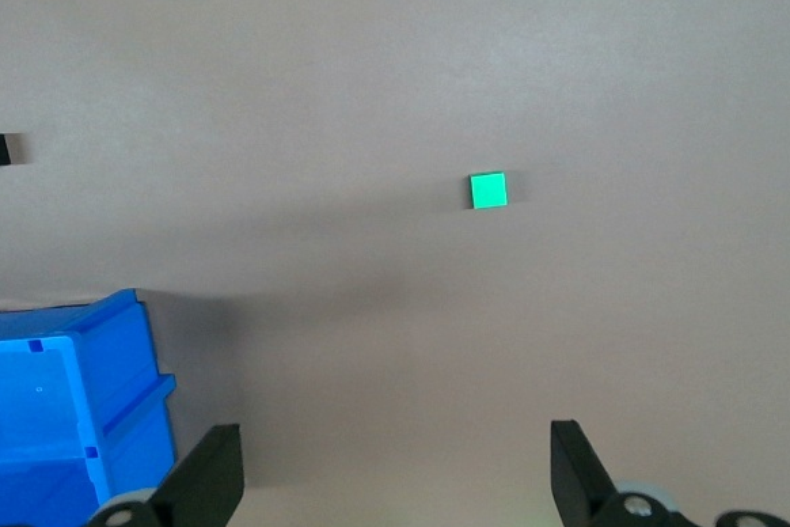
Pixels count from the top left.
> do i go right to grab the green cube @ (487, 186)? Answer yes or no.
yes
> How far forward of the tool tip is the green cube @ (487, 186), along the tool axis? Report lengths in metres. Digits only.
0.415
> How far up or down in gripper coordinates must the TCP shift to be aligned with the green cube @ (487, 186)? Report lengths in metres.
up 0.069
